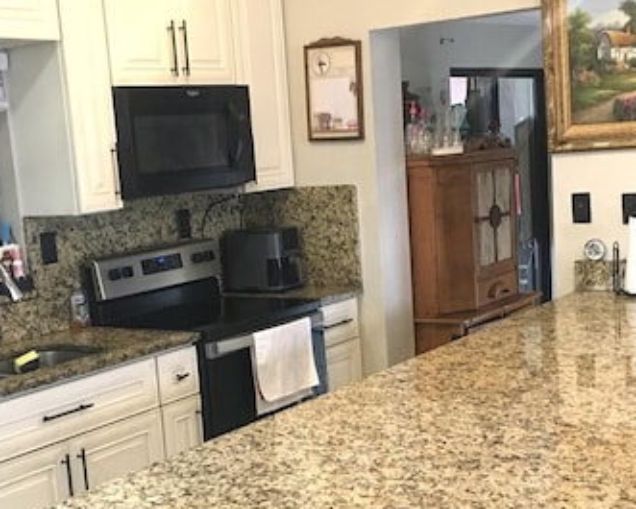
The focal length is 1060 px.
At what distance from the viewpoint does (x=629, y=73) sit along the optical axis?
12.6ft

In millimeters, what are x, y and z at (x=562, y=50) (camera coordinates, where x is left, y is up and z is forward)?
(-888, 739, 3965)

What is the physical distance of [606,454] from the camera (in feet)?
6.70

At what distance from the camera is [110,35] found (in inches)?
154

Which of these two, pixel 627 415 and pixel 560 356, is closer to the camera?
pixel 627 415

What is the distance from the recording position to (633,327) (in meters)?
3.31

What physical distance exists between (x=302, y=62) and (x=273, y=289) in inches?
39.5

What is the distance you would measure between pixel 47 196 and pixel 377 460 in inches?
86.2

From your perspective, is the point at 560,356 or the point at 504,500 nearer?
the point at 504,500

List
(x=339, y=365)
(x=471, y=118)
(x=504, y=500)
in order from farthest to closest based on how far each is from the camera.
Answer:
(x=471, y=118) > (x=339, y=365) > (x=504, y=500)

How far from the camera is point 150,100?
4039 millimetres

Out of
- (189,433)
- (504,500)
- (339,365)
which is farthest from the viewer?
(339,365)

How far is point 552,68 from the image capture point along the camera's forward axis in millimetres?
3999

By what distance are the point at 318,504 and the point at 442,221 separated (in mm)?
3199

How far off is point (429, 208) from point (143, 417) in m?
1.88

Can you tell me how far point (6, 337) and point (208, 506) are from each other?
2.17 metres

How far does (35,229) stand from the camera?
13.1 ft

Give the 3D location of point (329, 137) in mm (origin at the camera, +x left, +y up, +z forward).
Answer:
(-49, 507, 4677)

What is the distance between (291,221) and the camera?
4885mm

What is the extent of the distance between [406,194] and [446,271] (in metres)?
0.41

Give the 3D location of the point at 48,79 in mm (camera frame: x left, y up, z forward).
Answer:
(956, 619, 3797)

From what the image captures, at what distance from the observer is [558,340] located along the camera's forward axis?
10.4 feet

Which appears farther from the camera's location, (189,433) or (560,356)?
(189,433)
